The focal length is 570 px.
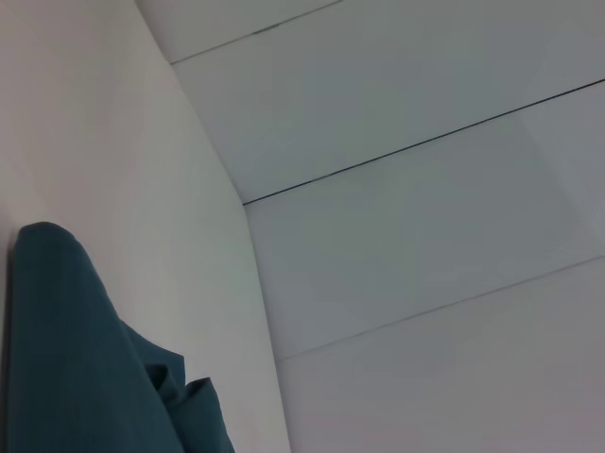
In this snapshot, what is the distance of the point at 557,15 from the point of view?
1.051 m

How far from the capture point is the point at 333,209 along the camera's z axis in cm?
117.7

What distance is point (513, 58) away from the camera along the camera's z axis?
110.0 centimetres

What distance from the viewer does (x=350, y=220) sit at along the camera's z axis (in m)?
1.152

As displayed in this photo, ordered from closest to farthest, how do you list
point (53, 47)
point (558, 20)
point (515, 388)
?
point (53, 47) → point (515, 388) → point (558, 20)

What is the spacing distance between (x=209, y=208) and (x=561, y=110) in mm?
752

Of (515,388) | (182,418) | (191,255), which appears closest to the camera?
(182,418)

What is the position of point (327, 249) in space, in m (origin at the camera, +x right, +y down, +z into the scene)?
(0.062, 0.038, 1.127)

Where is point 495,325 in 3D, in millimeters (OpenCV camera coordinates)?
(327, 155, 948)

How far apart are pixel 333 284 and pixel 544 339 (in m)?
0.368

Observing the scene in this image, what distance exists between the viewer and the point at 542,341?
915 mm

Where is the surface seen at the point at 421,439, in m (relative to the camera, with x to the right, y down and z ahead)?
(0.189, 0.316, 0.876)

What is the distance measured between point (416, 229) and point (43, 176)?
80.4cm

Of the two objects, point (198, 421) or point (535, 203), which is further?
point (535, 203)

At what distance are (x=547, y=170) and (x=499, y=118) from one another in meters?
0.163

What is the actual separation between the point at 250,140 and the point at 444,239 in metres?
0.413

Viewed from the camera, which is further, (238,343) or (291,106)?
(291,106)

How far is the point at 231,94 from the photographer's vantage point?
102.3 centimetres

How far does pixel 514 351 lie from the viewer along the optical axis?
3.005 ft

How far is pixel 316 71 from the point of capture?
1.025m

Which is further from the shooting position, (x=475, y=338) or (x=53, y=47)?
(x=475, y=338)

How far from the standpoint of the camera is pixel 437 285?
101.7 centimetres

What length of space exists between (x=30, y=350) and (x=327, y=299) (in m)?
0.791
